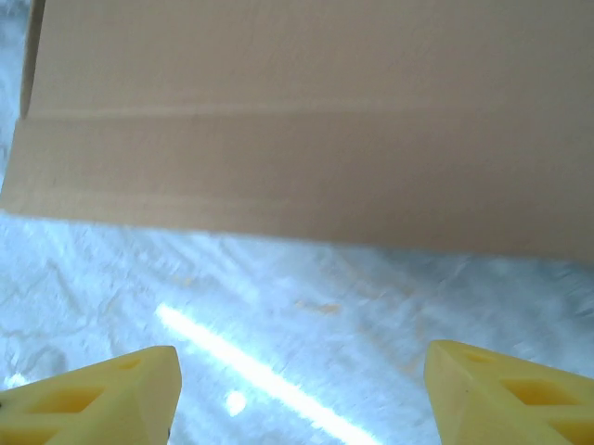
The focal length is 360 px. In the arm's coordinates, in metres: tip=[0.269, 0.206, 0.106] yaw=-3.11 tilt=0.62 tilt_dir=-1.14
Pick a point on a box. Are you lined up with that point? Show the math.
Box: at (266, 78)
Spot straight below the gripper: (350, 315)
Offset right in the picture ≈ -0.021 m
Offset up in the picture ≈ 0.097 m
Picture right, in the arm's axes = (cos(yaw), sin(yaw)) = (cos(-3.11), sin(-3.11)) = (-1.000, -0.032)
Picture up, in the arm's axes = (-sin(yaw), cos(yaw)) = (0.032, -1.000)
Move = offset right × picture right + offset up × picture up = -0.021 × (-1.000, -0.032) + 0.097 × (0.032, -1.000) = (0.024, -0.096) m
New position = tip + move = (0.269, 0.206) + (0.024, -0.096) = (0.293, 0.110) m
Distance to move = √(0.024² + (-0.096)²) = 0.099 m
Lined up (within 0.02 m)? 0.099 ≥ 0.02, so no
